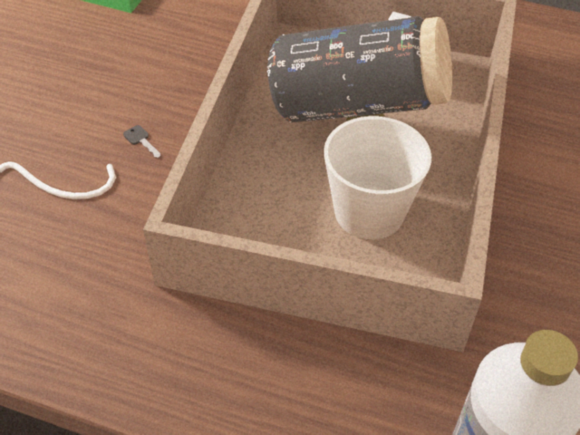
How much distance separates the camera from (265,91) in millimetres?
837

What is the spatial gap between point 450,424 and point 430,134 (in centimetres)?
30.5

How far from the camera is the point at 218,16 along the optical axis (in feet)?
3.018

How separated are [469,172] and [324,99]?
0.161 metres

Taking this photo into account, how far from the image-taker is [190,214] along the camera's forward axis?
2.336 feet

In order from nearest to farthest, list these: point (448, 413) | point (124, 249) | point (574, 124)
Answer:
point (448, 413), point (124, 249), point (574, 124)

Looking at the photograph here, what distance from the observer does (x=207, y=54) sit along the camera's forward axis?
2.878 ft

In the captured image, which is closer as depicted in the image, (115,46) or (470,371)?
(470,371)

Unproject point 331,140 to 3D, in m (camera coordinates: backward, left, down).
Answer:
(-0.686, -0.035, -0.065)

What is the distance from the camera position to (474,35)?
2.819ft

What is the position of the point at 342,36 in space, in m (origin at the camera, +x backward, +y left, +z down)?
(-0.708, -0.045, -0.158)

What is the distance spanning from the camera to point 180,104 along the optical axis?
826 mm

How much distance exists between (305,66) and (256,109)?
0.121 meters

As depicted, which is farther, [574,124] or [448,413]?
[574,124]

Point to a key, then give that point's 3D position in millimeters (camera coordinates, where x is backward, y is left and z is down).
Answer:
(140, 138), at (-791, 145, -77)

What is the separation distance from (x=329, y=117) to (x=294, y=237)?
0.382ft

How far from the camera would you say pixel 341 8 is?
87.4 centimetres

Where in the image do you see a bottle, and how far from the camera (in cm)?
(525, 390), 47.8 cm

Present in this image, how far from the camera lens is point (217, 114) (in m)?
0.733
